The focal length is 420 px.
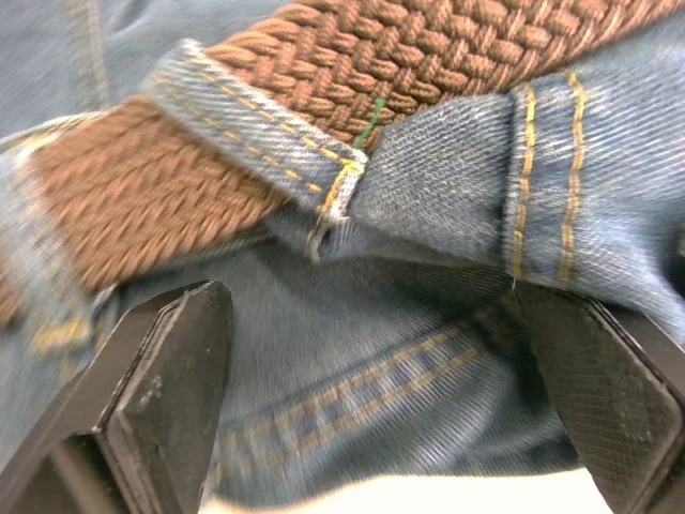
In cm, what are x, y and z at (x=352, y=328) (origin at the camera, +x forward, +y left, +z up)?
(10.2, -0.3, -1.8)

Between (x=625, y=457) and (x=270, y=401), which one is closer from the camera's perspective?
(x=625, y=457)

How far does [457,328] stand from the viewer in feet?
0.315

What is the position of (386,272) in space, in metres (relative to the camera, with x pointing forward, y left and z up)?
(0.109, -0.012, -0.005)

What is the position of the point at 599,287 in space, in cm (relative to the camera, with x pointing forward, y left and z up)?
(7.2, -4.5, -0.6)

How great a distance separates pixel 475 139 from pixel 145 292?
3.29 inches

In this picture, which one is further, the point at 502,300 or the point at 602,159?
the point at 502,300

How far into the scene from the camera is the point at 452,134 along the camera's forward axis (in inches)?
3.05

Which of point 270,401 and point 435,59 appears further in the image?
point 270,401

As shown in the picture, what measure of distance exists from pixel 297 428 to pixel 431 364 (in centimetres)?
3.4

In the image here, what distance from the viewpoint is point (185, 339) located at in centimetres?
7.3

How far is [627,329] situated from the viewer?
2.68 inches

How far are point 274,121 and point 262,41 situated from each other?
1.4cm

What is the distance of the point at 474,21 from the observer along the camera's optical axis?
74 mm

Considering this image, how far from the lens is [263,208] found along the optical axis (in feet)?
0.267

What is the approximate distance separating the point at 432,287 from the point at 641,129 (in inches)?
2.01

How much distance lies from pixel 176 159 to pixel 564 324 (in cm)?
8.5

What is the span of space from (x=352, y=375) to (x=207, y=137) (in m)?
0.060

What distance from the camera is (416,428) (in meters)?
0.093

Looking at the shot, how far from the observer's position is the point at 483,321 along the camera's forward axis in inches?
3.75

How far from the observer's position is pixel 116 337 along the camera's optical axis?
6.8 cm
